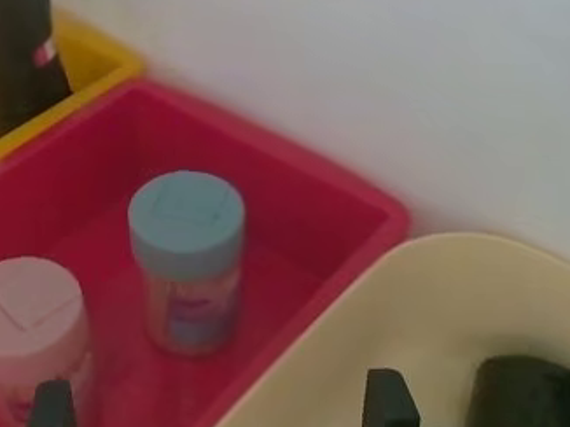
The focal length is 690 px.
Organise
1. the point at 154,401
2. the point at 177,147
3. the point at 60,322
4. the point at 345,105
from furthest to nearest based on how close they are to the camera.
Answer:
the point at 177,147, the point at 345,105, the point at 154,401, the point at 60,322

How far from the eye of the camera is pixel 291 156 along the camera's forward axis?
0.345 metres

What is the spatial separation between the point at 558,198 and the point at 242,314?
15.3 centimetres

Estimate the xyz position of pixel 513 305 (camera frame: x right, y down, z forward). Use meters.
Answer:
(0.098, 0.040, 0.310)

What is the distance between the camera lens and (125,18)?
403mm

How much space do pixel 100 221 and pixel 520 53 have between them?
233mm

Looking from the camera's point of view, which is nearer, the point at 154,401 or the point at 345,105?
the point at 154,401

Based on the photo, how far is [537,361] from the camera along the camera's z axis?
1.005 feet

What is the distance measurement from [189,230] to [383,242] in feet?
0.279

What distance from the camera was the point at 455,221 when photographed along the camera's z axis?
0.334 metres

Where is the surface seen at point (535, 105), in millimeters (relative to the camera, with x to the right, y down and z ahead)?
(97, -41, 287)

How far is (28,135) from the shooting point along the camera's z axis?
34.0 centimetres

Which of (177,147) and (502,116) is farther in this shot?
(177,147)

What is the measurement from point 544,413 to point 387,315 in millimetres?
73

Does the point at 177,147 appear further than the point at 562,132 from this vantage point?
Yes

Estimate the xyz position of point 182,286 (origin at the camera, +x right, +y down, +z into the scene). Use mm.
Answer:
(-44, 31, 290)

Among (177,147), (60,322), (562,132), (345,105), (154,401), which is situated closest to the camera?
(60,322)

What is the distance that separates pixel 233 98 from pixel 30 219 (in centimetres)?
12.8

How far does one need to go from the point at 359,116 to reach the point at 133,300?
0.479ft

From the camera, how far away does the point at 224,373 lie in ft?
1.067

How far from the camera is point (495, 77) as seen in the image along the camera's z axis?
290 millimetres

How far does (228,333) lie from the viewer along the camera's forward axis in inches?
13.02

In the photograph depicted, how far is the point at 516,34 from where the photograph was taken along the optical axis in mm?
276
